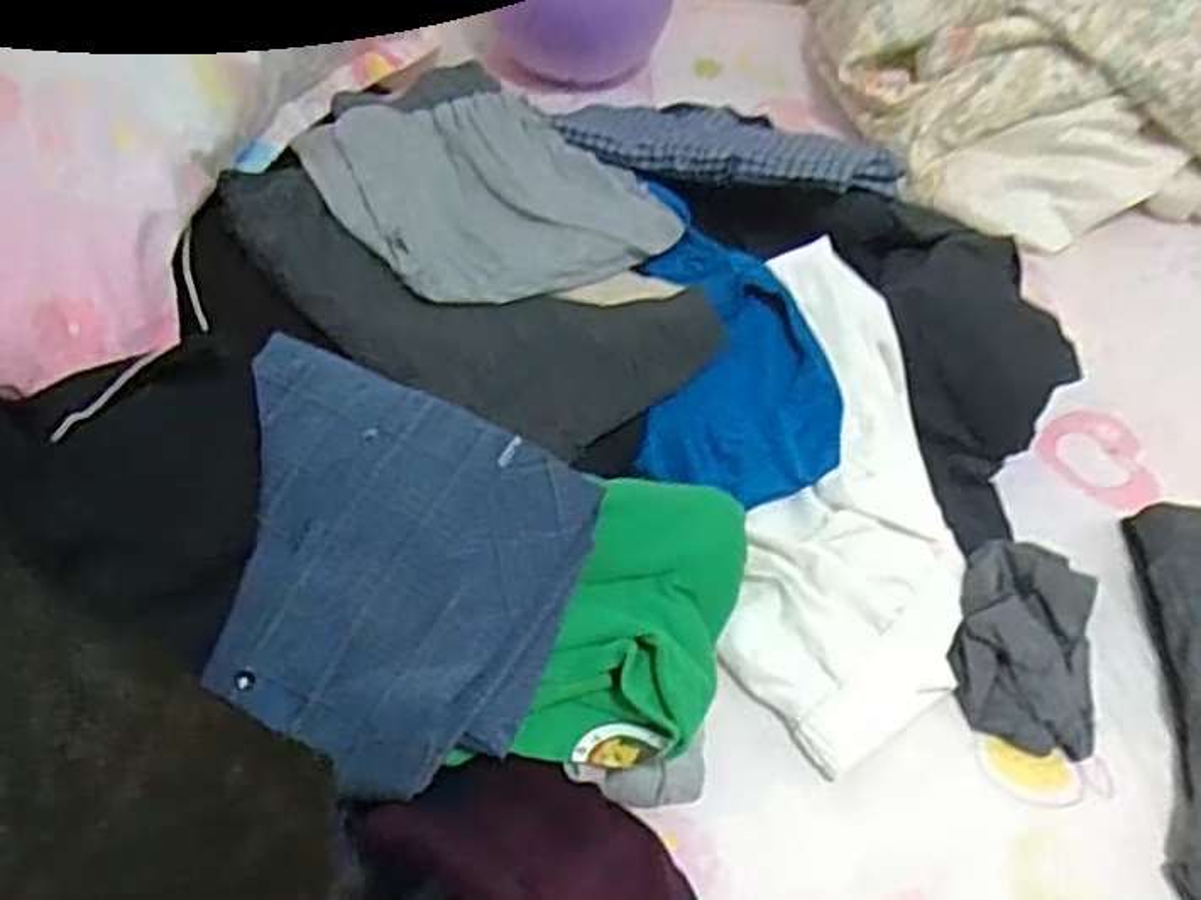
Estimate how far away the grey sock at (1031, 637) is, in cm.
72.5
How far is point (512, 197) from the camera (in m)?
0.74
